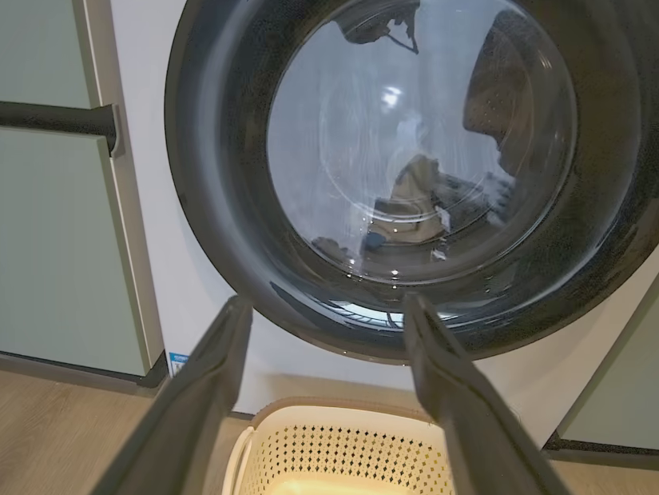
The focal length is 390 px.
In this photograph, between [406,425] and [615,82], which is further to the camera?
[406,425]

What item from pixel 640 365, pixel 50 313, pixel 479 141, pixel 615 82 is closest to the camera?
pixel 615 82

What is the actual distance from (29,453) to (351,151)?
665 mm

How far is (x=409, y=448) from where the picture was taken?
1.750 ft

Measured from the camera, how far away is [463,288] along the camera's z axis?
17.04 inches

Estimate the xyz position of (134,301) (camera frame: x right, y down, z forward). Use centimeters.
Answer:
(-26.6, 7.4, 53.1)

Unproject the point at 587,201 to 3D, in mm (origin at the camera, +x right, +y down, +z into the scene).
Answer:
(236, -42, 353)

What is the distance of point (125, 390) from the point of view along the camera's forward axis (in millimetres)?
690

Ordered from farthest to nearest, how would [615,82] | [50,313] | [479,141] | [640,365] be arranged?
[50,313] > [640,365] > [479,141] > [615,82]

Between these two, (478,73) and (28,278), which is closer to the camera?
(478,73)

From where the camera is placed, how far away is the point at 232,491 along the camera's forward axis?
1.311 feet

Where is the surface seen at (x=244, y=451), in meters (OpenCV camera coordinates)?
(-0.099, 0.240, 0.455)

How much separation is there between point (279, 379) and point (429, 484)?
251 mm

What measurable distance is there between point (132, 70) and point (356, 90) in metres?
0.225

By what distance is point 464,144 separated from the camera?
37.9 centimetres

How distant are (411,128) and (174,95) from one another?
219 mm

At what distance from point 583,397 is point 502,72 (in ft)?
1.443

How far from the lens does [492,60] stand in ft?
1.102

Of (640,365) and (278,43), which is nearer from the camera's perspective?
(278,43)

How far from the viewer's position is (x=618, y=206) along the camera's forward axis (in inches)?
13.53

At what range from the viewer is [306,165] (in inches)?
16.14

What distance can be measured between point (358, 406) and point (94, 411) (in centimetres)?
46.3

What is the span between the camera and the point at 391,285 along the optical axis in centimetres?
45.8
